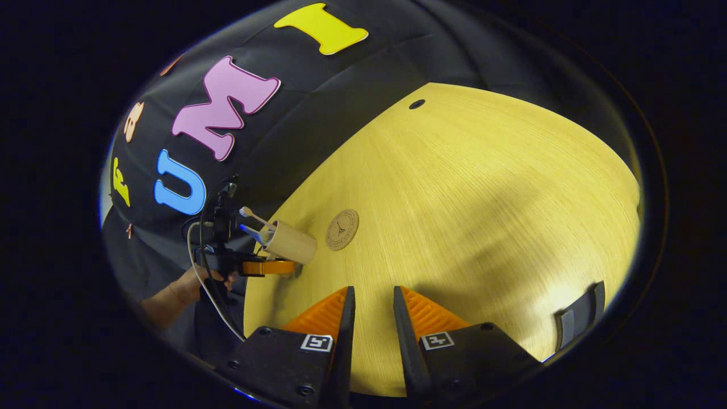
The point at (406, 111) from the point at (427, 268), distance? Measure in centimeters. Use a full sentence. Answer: The direct distance between the point at (406, 111) and the point at (427, 268) works out to 46.1 cm.
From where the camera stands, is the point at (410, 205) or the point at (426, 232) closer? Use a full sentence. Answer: Between the point at (410, 205) and the point at (426, 232), the one closer to the camera is the point at (426, 232).
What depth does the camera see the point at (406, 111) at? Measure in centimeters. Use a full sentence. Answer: The distance between the camera and the point at (406, 111) comes out to 43.2 cm.
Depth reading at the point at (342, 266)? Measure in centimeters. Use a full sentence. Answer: The point at (342, 266) sits 29.0 cm from the camera.
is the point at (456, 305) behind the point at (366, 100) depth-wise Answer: No
